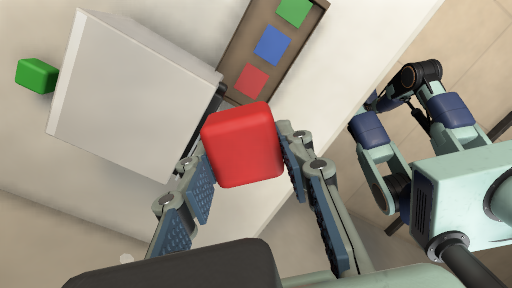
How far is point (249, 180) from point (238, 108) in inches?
2.05

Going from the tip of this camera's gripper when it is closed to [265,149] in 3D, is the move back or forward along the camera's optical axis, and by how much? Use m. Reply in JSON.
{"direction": "back", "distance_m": 0.021}

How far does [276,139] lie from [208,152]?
4.5 centimetres

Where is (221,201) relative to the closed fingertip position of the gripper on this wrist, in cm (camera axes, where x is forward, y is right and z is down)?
(42.5, -8.3, 14.1)

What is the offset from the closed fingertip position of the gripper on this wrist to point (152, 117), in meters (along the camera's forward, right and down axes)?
(0.181, -0.152, -0.048)

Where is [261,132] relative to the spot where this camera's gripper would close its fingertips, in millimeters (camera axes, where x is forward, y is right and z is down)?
(-26, 10, -15)

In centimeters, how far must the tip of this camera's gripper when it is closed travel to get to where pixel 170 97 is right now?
22.1

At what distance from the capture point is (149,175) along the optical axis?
0.395 metres

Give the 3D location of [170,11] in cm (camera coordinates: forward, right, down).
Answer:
(41.7, -15.5, -24.0)

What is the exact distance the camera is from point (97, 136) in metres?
0.362

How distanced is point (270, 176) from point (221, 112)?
2.29 inches

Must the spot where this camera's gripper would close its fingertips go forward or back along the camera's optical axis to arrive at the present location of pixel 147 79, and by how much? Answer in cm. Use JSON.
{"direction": "forward", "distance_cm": 15.8}

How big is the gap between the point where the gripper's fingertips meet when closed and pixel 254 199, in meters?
0.447

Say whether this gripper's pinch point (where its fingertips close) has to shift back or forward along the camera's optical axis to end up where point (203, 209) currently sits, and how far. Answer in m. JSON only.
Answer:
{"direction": "back", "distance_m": 0.042}

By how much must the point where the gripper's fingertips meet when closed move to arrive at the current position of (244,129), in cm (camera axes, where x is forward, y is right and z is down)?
(-2.8, 0.0, -1.7)

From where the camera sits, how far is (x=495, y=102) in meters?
1.340

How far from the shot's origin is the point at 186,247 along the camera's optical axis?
11.2 centimetres

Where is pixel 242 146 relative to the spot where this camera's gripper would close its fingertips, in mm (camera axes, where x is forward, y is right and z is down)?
(-23, -2, -6)

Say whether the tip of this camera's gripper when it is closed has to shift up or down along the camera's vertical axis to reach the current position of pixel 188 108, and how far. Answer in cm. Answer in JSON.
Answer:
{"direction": "up", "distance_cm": 6.1}

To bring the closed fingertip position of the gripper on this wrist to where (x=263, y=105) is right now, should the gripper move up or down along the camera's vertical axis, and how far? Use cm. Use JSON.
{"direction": "up", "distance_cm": 3.4}
